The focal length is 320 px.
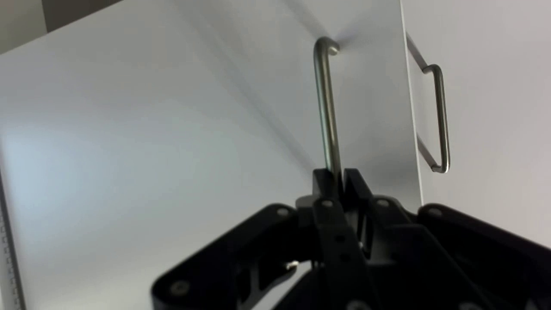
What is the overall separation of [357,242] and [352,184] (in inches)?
2.14

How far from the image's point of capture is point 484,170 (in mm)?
355

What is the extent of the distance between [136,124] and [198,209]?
81mm

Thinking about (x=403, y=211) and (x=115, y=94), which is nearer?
(x=403, y=211)

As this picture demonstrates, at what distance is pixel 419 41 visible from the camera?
1.113 ft

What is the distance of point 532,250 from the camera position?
3.87 inches

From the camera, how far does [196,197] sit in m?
0.24

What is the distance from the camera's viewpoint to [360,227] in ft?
0.45

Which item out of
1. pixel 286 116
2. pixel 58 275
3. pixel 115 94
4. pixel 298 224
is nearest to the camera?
pixel 298 224

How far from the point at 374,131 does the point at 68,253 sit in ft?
0.99

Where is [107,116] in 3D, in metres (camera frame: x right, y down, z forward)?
(-0.136, -0.033, 0.254)

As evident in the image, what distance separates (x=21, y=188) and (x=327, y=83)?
320 millimetres

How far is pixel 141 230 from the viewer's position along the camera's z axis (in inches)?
10.36

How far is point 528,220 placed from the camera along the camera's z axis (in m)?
0.36

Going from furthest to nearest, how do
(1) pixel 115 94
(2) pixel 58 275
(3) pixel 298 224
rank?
(2) pixel 58 275
(1) pixel 115 94
(3) pixel 298 224

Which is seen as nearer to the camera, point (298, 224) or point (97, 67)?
point (298, 224)

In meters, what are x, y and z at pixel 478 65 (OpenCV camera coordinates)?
(0.219, -0.099, 0.343)

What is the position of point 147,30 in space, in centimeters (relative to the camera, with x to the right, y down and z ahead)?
(-9.4, -9.1, 22.8)

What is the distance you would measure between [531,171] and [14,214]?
0.56 metres

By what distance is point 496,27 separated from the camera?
1.110 ft

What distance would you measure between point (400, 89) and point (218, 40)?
0.12m

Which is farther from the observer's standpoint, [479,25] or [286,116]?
[479,25]

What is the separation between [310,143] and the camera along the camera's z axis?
201mm
